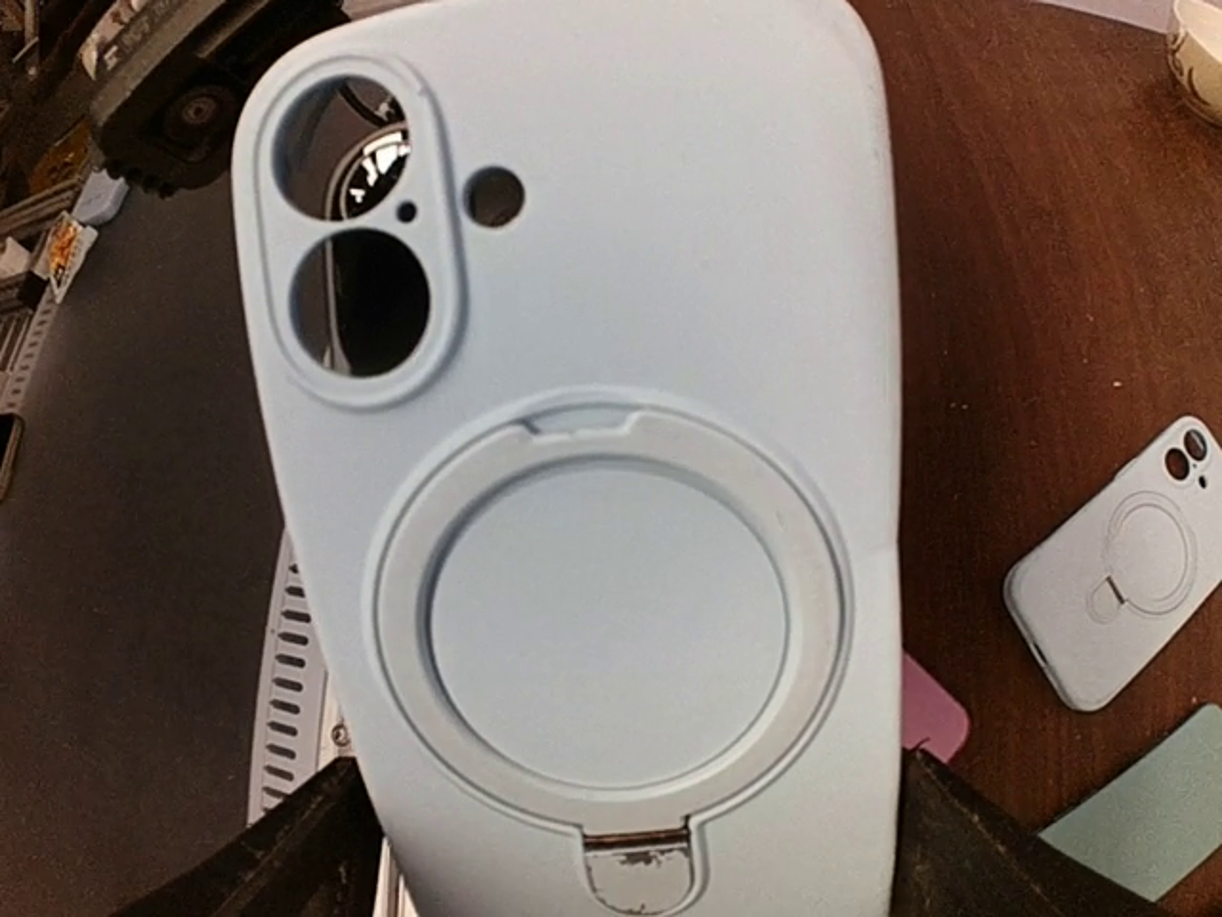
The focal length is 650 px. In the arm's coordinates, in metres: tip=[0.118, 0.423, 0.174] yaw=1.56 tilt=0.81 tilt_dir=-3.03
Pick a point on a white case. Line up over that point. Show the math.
White case: pixel (592, 533)
Spot straight below the gripper: (630, 801)
Error right in the picture ≈ 0.002 m
Error up in the picture ≈ 0.034 m
Picture right, in the arm's axes = (cos(yaw), sin(yaw)) = (cos(1.56), sin(1.56)) = (0.011, 1.000)
Picture up, in the arm's axes = (-sin(yaw), cos(yaw)) = (-1.000, 0.011)
Move = error right × picture right + error up × picture up = 0.002 × (0.011, 1.000) + 0.034 × (-1.000, 0.011) = (-0.034, 0.002) m
Target = tip + move = (0.118, 0.423) + (-0.034, 0.002) = (0.084, 0.425) m
Length of the move = √((-0.034)² + 0.002²) = 0.034 m
Lined up before moving (within 0.02 m)? 0.034 ≥ 0.02, so no
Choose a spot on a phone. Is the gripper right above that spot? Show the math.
Phone: pixel (1100, 597)
Spot straight below the gripper: (630, 801)
Error right in the picture ≈ 0.185 m
Error up in the picture ≈ 0.040 m
Picture right, in the arm's axes = (cos(yaw), sin(yaw)) = (cos(1.56), sin(1.56)) = (0.011, 1.000)
Picture up, in the arm's axes = (-sin(yaw), cos(yaw)) = (-1.000, 0.011)
Move = error right × picture right + error up × picture up = 0.185 × (0.011, 1.000) + 0.040 × (-1.000, 0.011) = (-0.038, 0.185) m
Target = tip + move = (0.118, 0.423) + (-0.038, 0.185) = (0.080, 0.608) m
Length of the move = √((-0.038)² + 0.185²) = 0.189 m
Lined up (within 0.02 m)? 0.189 ≥ 0.02, so no
